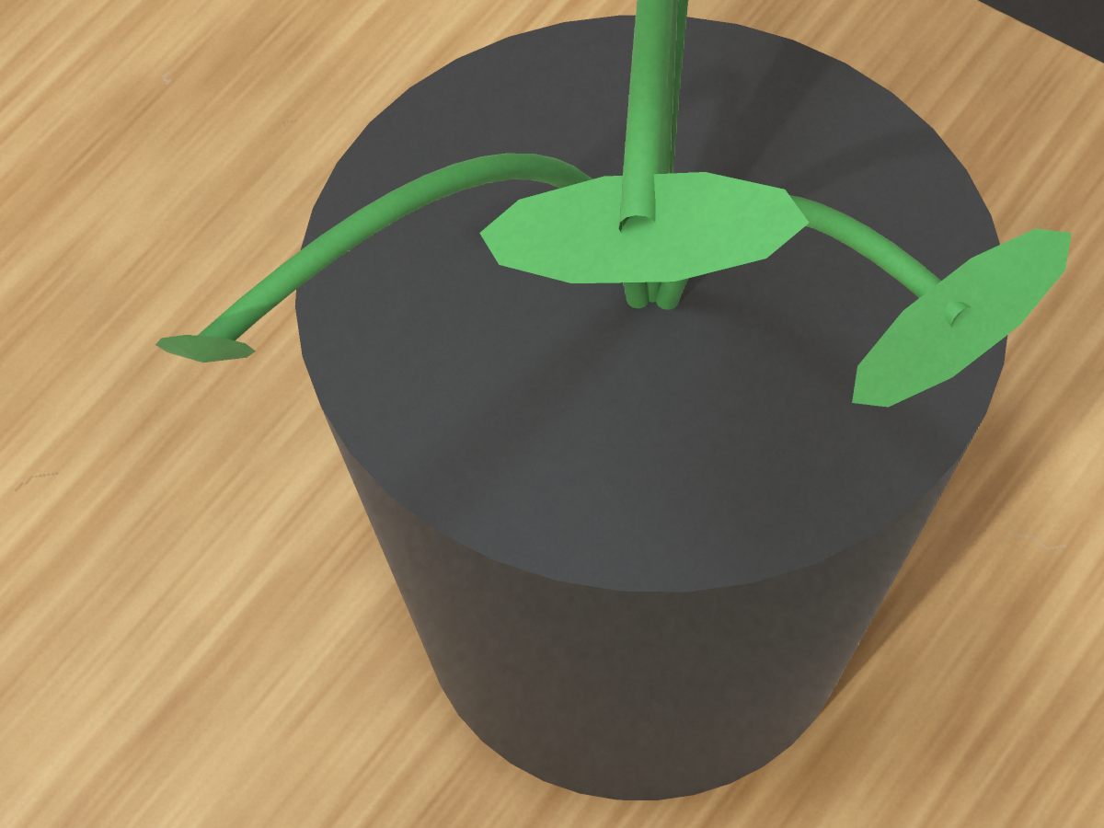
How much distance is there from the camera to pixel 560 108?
548 mm

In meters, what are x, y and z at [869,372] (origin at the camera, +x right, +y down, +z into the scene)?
(0.046, -0.006, 0.443)

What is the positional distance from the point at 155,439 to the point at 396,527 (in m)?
0.136

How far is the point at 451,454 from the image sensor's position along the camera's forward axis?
0.507m

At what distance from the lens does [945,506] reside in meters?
0.632

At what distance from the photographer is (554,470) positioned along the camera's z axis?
50.6 cm

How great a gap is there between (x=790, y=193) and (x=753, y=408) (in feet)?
0.151

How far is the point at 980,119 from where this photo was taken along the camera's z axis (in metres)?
0.689

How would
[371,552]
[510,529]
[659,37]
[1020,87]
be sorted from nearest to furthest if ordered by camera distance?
[659,37] < [510,529] < [371,552] < [1020,87]

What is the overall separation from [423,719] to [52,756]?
72 millimetres

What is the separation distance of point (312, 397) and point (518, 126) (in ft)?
0.393

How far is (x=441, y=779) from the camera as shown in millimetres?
597

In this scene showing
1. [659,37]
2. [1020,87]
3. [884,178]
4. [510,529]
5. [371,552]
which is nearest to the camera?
[659,37]

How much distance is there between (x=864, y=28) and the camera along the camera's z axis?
0.703 metres

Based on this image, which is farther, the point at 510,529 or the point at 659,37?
the point at 510,529

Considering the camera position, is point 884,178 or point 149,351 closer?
point 884,178

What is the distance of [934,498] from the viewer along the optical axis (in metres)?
0.516

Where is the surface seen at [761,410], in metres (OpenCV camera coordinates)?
(0.035, -0.001, 0.512)

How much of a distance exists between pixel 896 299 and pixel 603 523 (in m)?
0.068

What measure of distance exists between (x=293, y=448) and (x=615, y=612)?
0.505ft

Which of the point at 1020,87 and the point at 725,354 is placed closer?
the point at 725,354

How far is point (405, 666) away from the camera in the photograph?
61.1 cm

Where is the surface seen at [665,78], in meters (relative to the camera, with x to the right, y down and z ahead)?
(0.012, -0.035, 0.322)
